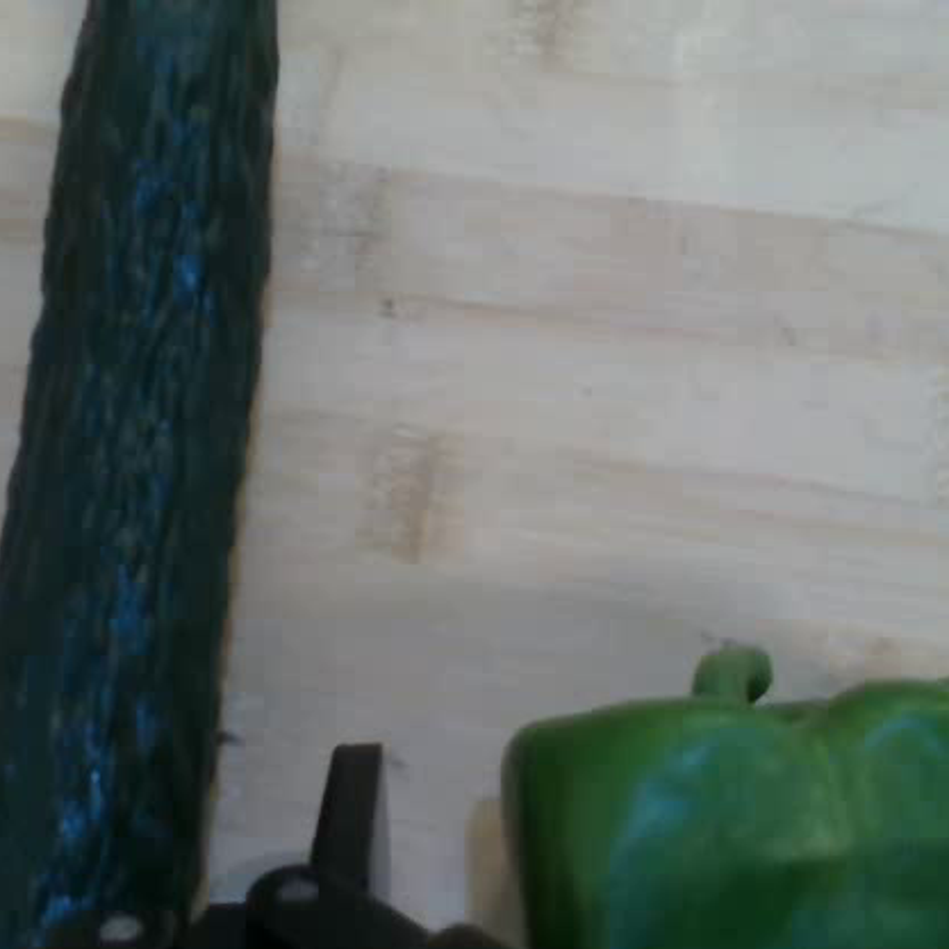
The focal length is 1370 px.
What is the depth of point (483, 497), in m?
0.22
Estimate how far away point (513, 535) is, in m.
0.22
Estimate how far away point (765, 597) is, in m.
0.21
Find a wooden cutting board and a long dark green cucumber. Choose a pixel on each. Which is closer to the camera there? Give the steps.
Wooden cutting board: pixel (724, 344), depth ≈ 22.7 cm
Long dark green cucumber: pixel (110, 570), depth ≈ 18.9 cm
Depths: 18.9 < 22.7
Answer: long dark green cucumber
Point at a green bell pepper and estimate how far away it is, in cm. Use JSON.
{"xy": [802, 829], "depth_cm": 14.3}
